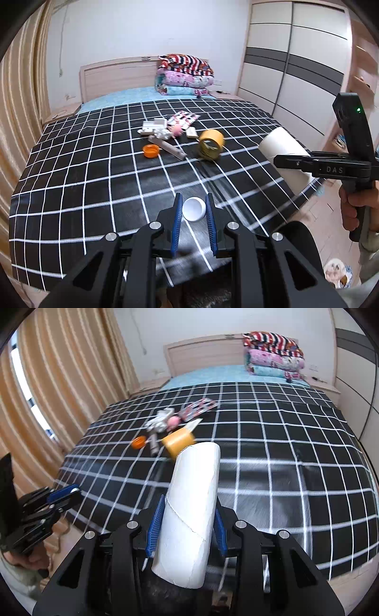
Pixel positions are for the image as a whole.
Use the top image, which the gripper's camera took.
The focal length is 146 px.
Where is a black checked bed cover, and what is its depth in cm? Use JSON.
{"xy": [95, 179], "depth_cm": 20.3}
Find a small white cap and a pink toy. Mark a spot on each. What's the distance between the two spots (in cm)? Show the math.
Small white cap: at (193, 209), depth: about 11.2 cm
Pink toy: at (176, 129), depth: about 31.4 cm
Gap across the image: about 11.6 cm
Depth gap = 31.4 - 11.2 = 20.2 cm
Distance = sqrt(gap across the image^2 + depth gap^2) = sqrt(11.6^2 + 20.2^2) = 23.3 cm
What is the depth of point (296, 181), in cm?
16.2
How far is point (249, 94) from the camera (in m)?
2.054
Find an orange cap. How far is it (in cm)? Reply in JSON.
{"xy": [150, 151], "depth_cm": 26.5}
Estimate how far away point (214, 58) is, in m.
1.773
